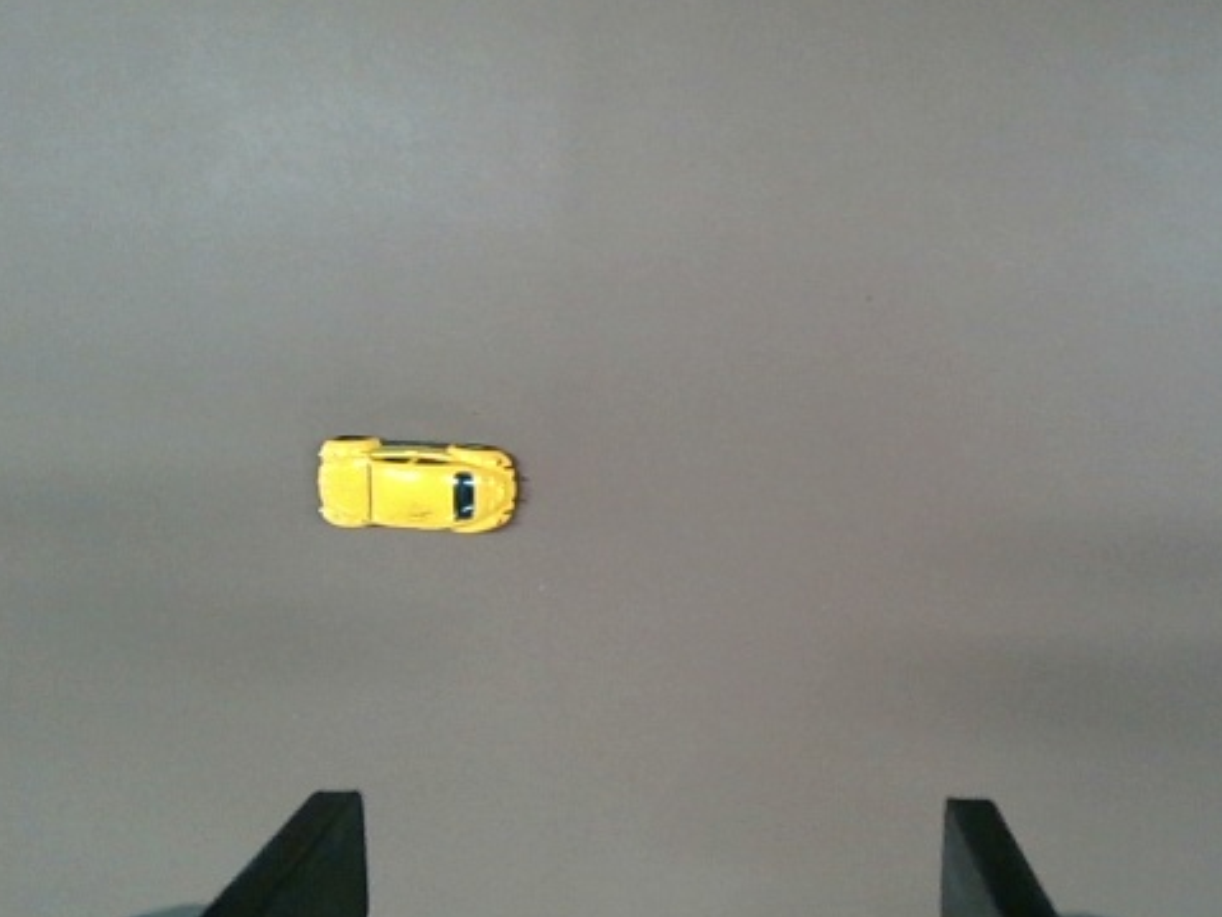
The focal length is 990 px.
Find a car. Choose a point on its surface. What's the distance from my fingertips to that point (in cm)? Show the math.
Where the fingertips would meet: at (662, 818), depth ≈ 16.4 cm
Car: at (456, 487), depth ≈ 51.1 cm
Forward = object depth − fingertip depth = 51.1 − 16.4 = 34.7 cm
Right of the fingertips ≈ -12.9 cm
Down from the fingertips ≈ -4.5 cm
Total distance = √(forward² + right² + down²) = √(34.7² + (-12.9)² + (-4.5)²) = 37.3 cm
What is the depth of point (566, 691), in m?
0.56
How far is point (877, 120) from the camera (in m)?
0.50
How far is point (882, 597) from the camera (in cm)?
54.0
